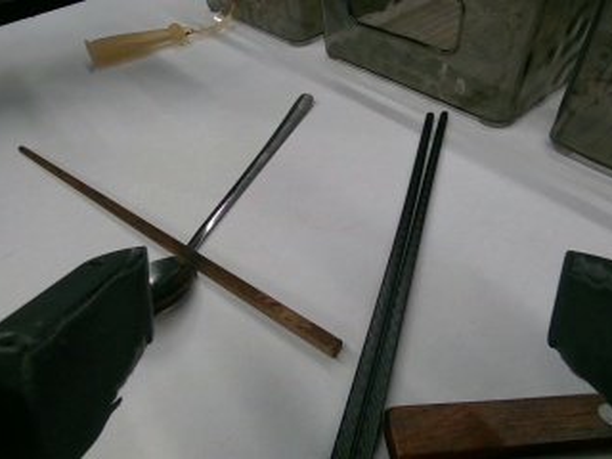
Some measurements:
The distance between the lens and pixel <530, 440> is 0.112 meters.
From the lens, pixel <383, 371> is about 0.138 meters away.
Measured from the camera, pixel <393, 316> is 0.152 meters away.
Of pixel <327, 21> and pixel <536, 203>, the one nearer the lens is pixel <536, 203>.
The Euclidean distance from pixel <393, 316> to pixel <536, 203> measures 0.087 meters.
